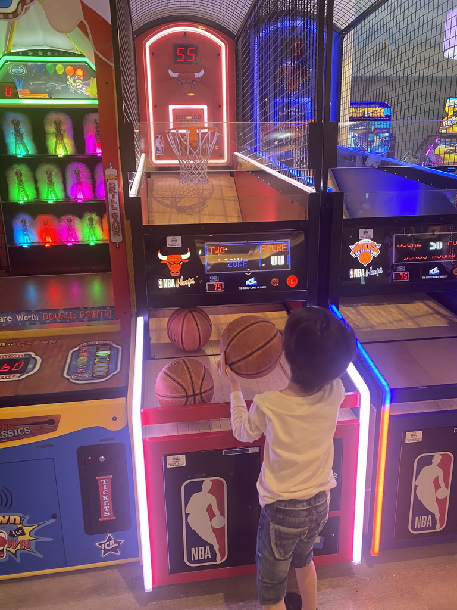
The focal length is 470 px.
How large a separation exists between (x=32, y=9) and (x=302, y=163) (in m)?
2.54

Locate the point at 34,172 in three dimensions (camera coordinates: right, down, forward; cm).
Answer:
(-187, -127, 451)

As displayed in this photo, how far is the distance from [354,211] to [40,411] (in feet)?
7.44

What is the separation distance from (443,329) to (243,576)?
1.64m

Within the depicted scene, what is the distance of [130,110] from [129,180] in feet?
3.55

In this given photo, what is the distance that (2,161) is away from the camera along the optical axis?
442 centimetres

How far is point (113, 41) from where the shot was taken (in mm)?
2064

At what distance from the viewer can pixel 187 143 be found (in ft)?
8.88

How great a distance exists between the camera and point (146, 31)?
4602 millimetres

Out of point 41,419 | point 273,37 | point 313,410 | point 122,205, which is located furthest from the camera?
point 273,37

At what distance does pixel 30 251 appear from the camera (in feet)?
15.1

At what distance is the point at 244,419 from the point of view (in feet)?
5.35

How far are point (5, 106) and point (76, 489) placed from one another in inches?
148

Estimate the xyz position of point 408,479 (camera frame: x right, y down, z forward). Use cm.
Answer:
(79, 77, 207)

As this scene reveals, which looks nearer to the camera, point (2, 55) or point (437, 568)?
point (437, 568)

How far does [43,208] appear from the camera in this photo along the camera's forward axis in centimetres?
460

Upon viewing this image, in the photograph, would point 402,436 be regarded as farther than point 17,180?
No

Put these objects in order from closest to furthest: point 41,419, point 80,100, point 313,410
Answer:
point 313,410
point 41,419
point 80,100

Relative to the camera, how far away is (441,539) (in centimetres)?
218

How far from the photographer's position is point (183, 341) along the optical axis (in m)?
2.39

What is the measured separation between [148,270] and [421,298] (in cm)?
180

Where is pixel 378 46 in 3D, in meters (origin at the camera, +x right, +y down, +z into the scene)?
(1.23, -2.12, 3.85)

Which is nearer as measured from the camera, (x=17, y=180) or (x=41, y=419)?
(x=41, y=419)
